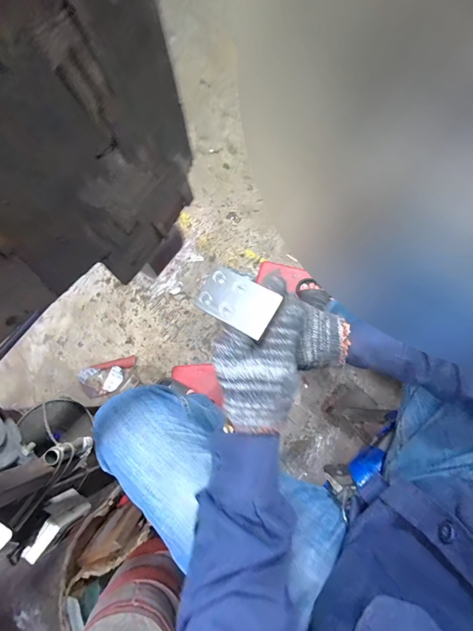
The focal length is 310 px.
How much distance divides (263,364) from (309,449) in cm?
91.9

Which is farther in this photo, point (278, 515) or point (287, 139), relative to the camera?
point (287, 139)

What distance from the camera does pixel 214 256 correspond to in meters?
1.30

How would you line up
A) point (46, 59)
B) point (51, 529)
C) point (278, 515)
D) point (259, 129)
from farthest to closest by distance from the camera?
point (259, 129)
point (51, 529)
point (278, 515)
point (46, 59)

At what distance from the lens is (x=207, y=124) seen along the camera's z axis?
4.742 feet

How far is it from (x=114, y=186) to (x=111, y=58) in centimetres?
7.0

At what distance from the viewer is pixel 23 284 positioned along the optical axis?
200mm

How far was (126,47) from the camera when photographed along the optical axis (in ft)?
0.58

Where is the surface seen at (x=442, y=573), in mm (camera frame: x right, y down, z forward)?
(160, 200, 241)

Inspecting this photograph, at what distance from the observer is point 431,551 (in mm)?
262

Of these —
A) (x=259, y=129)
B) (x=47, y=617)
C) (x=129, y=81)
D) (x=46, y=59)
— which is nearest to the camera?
(x=46, y=59)

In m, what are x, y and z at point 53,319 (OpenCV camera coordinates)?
(-0.749, 0.016, 1.273)

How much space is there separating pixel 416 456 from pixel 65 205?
1.606 ft

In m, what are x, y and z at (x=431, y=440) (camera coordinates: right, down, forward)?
(0.262, 0.167, 0.417)

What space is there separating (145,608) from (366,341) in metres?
0.59

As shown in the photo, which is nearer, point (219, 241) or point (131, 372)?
point (131, 372)

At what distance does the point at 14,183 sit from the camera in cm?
15.8

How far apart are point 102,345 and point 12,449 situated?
0.90 meters

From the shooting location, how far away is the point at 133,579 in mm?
598

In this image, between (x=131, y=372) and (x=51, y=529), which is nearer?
(x=51, y=529)

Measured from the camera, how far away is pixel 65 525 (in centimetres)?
46.2

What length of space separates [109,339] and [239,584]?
1.08m

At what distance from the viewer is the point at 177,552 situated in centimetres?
36.8
